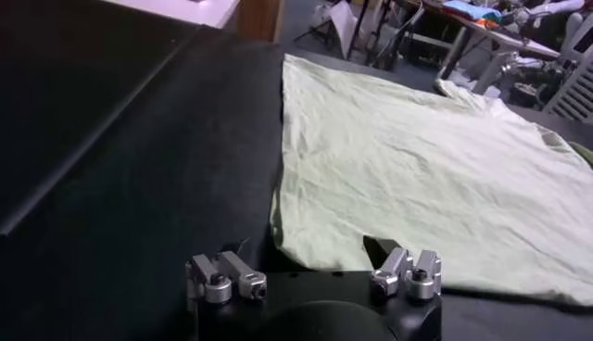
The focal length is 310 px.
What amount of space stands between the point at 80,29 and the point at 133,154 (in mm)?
311

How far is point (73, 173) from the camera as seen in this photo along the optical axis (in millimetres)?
242

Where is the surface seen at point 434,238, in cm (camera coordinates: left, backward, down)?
(-13.1, -29.0, 6.4)

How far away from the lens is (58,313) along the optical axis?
6.65 inches

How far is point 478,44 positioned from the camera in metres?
3.160

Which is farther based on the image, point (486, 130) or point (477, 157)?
point (486, 130)

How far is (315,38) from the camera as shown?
11.321ft

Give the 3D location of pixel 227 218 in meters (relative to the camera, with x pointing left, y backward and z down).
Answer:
(0.057, -0.248, 0.038)

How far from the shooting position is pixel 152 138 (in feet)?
0.982

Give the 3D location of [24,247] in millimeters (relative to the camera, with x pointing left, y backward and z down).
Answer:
(172, -191, 48)

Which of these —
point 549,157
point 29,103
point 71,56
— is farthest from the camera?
point 549,157

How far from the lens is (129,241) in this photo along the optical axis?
21.1cm

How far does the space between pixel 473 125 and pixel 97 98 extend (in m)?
0.557

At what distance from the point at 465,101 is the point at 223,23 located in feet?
1.814

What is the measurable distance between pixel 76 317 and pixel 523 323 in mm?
319

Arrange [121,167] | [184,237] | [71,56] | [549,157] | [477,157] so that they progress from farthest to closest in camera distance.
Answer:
[549,157]
[477,157]
[71,56]
[121,167]
[184,237]

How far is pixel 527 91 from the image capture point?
281.9cm

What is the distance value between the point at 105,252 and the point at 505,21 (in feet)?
9.881

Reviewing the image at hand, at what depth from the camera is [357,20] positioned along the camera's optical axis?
10.690 feet

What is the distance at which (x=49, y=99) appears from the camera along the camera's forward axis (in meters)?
0.304

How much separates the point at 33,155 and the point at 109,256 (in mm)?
123

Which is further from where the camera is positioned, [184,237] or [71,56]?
[71,56]

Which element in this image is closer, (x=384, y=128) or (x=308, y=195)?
(x=308, y=195)
